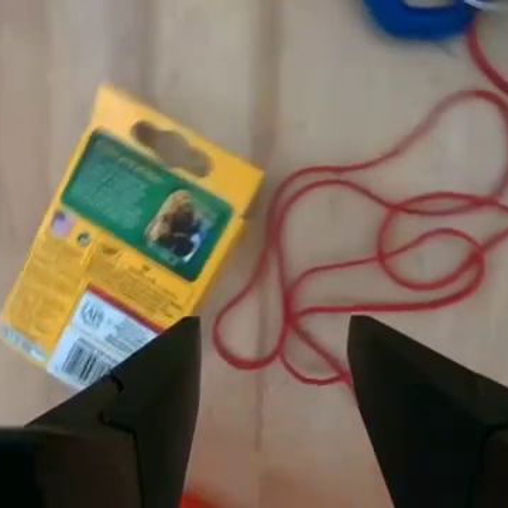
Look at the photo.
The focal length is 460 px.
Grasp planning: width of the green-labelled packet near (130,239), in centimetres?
7.1 cm
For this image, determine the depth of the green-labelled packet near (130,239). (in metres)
0.174 m
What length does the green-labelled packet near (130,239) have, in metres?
0.111 m
